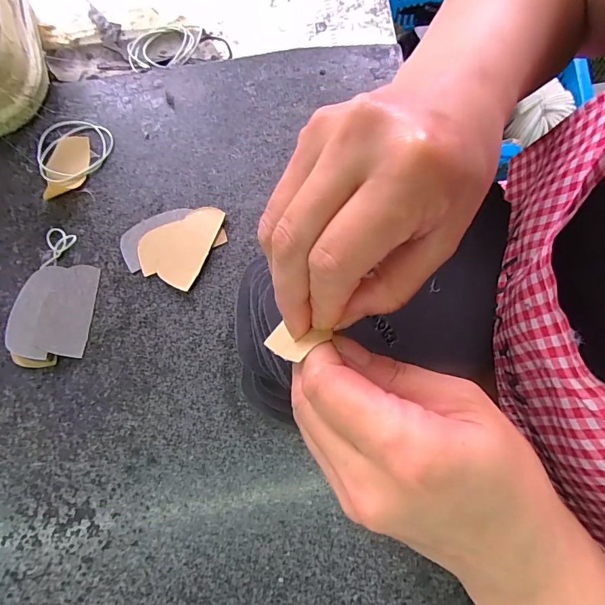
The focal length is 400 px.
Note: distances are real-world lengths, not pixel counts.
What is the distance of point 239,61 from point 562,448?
0.377 metres

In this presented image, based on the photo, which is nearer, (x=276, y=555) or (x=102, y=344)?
(x=276, y=555)

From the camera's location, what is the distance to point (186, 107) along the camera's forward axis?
347 mm

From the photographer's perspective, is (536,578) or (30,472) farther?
(30,472)

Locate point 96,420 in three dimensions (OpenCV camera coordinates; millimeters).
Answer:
(-150, 86, 287)

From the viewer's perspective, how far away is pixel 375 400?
0.146 m

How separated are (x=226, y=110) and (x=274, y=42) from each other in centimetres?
10.4

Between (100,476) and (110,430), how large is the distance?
0.031m

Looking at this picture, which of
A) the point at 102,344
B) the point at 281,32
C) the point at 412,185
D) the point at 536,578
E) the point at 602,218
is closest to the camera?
the point at 412,185

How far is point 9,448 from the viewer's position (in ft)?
0.935

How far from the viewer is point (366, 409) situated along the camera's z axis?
143 millimetres

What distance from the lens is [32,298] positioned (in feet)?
0.965

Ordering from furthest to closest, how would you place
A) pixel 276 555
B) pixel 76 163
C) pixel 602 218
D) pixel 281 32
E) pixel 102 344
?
pixel 281 32
pixel 76 163
pixel 102 344
pixel 276 555
pixel 602 218

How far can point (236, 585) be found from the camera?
26.1 centimetres

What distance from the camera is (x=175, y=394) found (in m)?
0.290

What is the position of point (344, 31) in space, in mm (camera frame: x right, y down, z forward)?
(41, -262, 383)

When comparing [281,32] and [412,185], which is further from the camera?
[281,32]

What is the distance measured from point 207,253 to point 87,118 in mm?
172

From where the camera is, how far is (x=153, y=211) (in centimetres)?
32.4

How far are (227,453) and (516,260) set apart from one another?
0.739ft

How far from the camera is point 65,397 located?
29.2 cm

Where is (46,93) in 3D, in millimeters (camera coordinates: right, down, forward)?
(-226, -184, 349)

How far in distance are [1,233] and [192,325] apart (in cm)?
17.8
